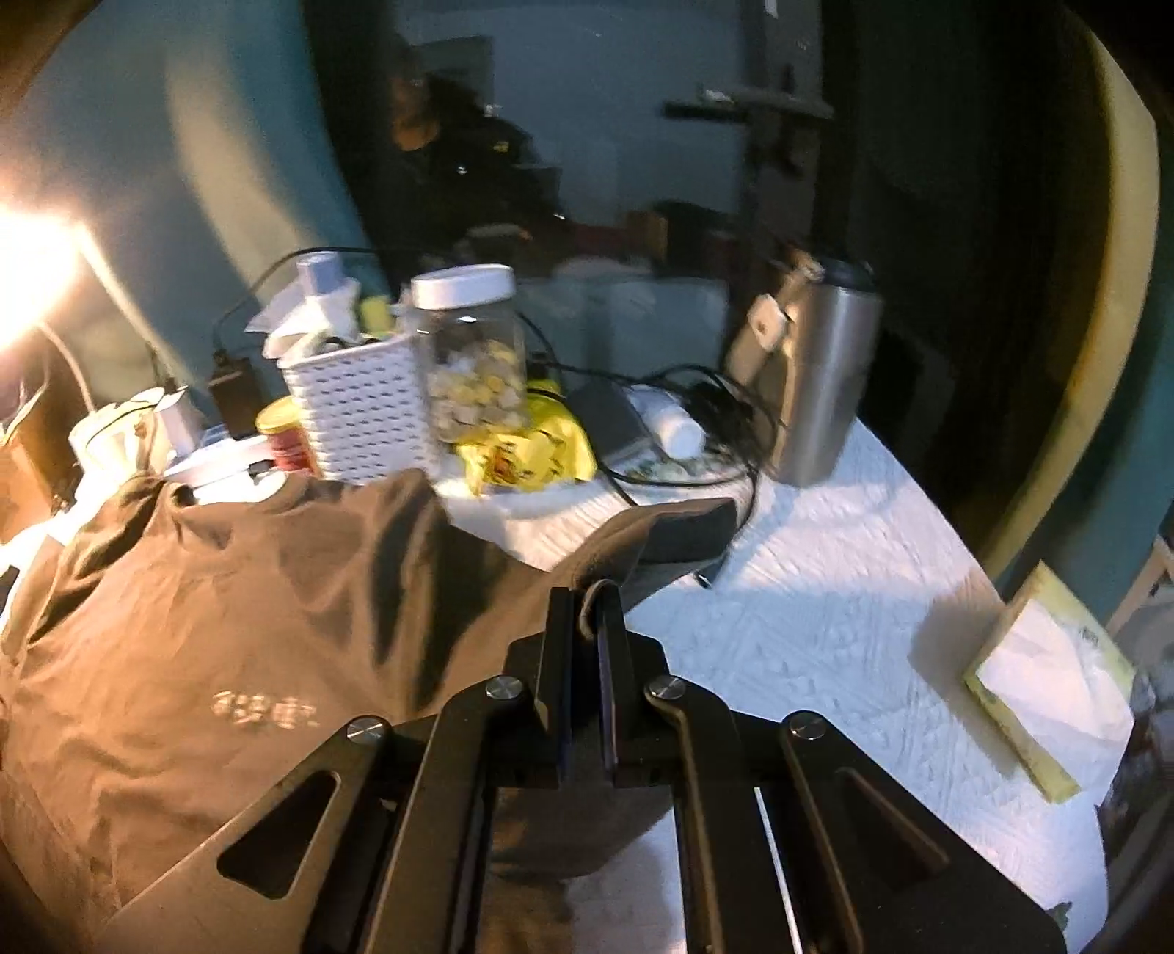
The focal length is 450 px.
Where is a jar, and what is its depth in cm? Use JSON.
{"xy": [475, 349], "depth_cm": 27.8}
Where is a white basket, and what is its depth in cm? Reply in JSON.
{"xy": [360, 398], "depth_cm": 27.7}
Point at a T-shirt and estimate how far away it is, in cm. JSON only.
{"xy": [230, 627], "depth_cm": 21.0}
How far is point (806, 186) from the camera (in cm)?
32.4
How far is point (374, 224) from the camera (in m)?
0.294
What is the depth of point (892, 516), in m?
0.278
